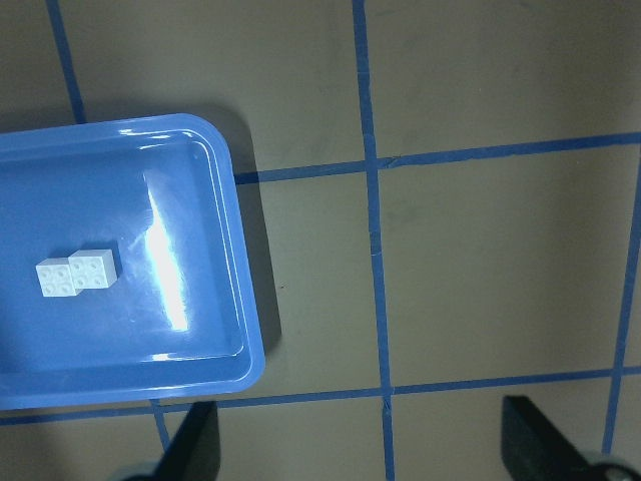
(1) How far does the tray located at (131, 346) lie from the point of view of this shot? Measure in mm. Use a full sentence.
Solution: Looking through the camera, the tray located at (131, 346) is about 471 millimetres away.
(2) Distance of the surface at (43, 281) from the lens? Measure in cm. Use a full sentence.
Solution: The estimated depth of the surface at (43, 281) from the camera is 42.5 centimetres.
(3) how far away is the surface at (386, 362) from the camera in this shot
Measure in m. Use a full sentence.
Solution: The surface at (386, 362) lies at roughly 0.476 metres from the camera.
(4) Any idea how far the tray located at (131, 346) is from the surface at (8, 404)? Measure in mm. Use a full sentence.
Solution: Measured point to point, the tray located at (131, 346) and the surface at (8, 404) are 135 millimetres apart.
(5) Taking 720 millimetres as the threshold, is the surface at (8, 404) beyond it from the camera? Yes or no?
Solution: no
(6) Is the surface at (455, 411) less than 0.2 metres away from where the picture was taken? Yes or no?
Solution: no
